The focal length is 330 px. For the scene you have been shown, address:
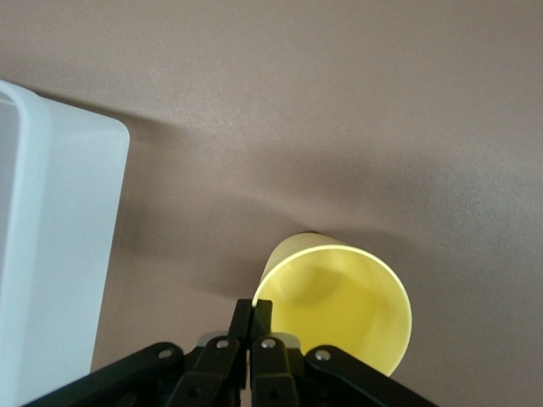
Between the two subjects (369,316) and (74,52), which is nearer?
(369,316)

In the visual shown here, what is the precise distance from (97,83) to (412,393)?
0.815 ft

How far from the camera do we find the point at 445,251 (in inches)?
9.06

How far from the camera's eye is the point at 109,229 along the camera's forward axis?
0.233m

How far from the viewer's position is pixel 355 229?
23.1cm

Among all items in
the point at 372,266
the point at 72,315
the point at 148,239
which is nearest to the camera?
the point at 372,266

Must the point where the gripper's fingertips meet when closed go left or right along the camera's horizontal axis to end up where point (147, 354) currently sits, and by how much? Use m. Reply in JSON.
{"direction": "left", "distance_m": 0.032}

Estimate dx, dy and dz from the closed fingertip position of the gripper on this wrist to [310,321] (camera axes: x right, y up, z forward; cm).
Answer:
(3.4, -1.4, 5.4)

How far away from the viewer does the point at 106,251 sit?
0.237 meters

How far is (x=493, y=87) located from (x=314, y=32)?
12.1cm

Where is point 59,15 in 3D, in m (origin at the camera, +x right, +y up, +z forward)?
(-0.143, 0.127, 0.217)

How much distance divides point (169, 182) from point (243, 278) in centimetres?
8.7

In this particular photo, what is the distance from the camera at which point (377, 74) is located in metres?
0.213

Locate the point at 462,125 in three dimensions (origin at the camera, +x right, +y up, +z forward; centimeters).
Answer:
(12.4, 5.4, 21.5)

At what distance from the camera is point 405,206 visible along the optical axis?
226 millimetres

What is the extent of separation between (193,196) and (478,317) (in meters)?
0.224

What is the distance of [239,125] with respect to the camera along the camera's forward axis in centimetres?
22.3

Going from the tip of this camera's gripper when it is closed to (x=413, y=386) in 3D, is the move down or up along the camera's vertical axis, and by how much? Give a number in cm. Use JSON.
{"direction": "down", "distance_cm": 7.5}

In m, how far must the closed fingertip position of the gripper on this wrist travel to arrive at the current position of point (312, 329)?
0.060

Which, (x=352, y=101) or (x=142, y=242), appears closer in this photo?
(x=352, y=101)

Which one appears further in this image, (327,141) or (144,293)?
(144,293)

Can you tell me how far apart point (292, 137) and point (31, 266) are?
0.532ft

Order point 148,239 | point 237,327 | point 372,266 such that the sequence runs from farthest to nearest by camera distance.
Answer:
1. point 148,239
2. point 372,266
3. point 237,327

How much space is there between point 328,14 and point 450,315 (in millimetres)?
225

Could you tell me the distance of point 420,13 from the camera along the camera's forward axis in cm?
20.5

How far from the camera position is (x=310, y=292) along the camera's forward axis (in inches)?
9.22

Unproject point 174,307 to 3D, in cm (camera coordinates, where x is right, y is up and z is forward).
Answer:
(-7.6, -7.6, 24.9)
